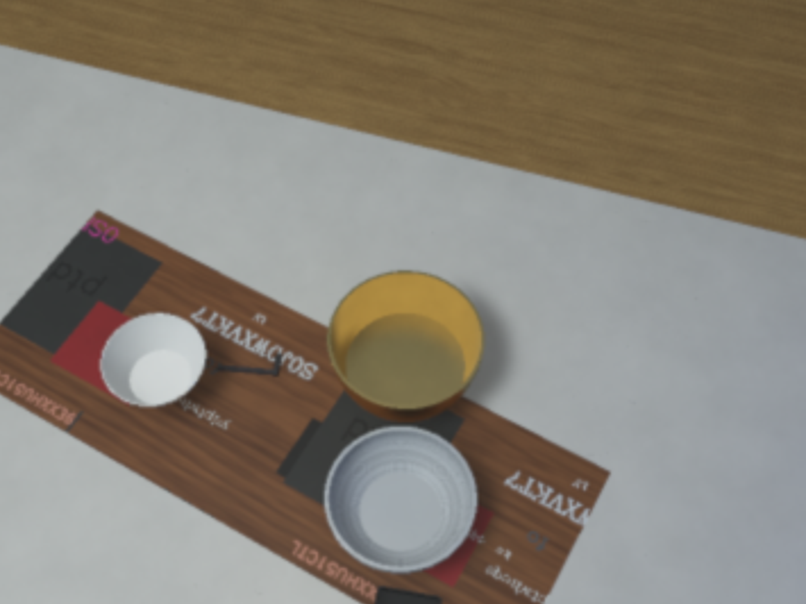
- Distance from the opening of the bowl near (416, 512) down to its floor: 4 cm
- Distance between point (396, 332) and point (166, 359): 23 cm
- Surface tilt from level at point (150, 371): 0°
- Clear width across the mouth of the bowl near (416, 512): 13 cm
